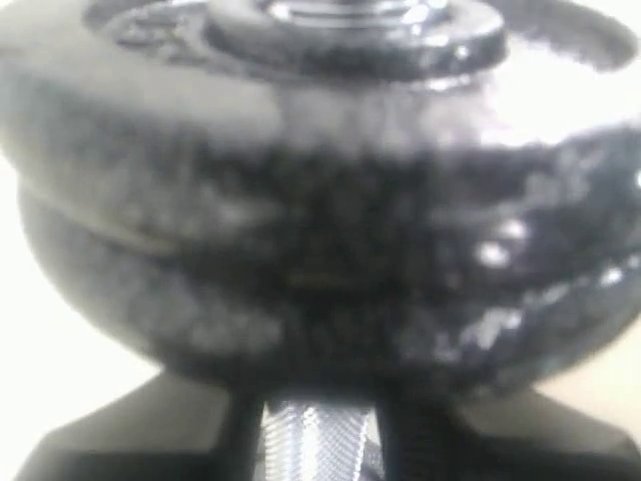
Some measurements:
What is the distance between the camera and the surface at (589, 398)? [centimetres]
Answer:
25.5 centimetres
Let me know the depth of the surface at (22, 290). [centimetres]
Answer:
26.3 centimetres
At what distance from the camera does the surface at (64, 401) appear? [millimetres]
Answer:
248 millimetres
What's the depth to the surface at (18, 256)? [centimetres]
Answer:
26.8 centimetres
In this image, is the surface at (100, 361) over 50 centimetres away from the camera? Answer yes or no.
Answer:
no
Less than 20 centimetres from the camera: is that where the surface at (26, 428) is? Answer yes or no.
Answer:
no
